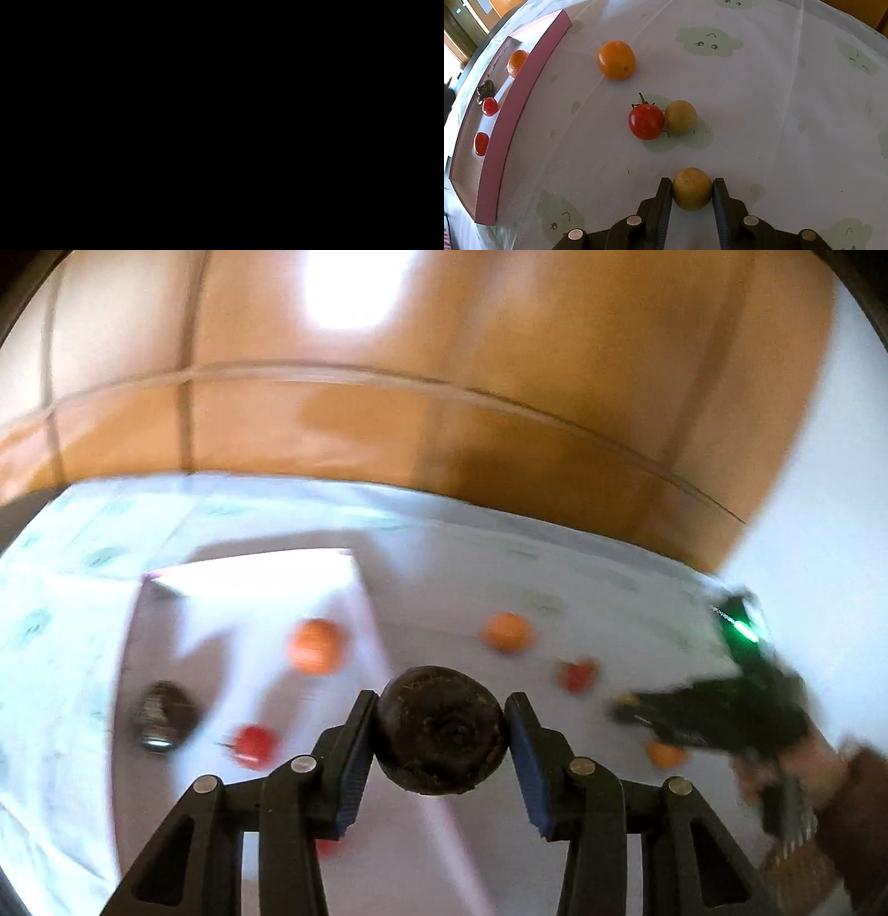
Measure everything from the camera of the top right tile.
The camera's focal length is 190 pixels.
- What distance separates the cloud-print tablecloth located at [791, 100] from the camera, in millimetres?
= 146
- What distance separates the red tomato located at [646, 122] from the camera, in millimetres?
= 128
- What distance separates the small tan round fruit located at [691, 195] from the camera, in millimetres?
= 109
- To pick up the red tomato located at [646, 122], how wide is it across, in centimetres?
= 3
